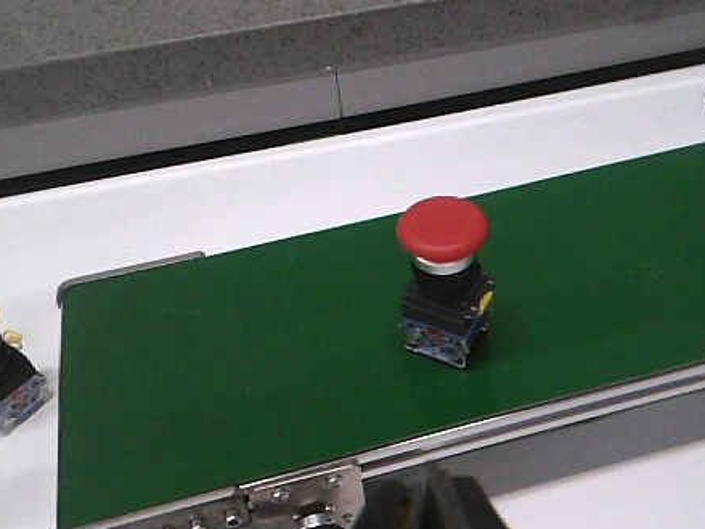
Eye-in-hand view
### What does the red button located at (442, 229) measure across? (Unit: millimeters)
37

